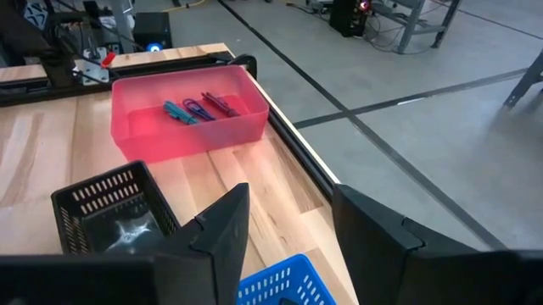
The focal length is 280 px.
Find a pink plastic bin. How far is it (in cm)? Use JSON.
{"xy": [153, 138], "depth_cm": 42.2}
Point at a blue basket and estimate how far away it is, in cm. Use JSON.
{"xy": [289, 280], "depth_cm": 31.0}
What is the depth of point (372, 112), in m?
2.14
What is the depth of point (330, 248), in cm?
36.5
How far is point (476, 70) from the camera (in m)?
2.79
